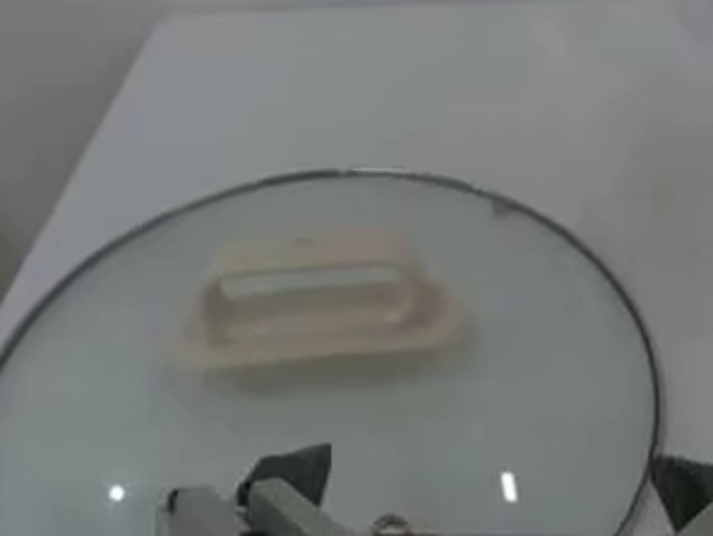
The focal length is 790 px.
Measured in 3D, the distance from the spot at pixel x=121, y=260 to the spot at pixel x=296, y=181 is 9.9cm.
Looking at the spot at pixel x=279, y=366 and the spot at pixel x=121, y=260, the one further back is the spot at pixel x=121, y=260.
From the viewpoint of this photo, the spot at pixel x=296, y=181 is 43.7cm away.
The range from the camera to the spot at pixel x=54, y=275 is 39.9cm.
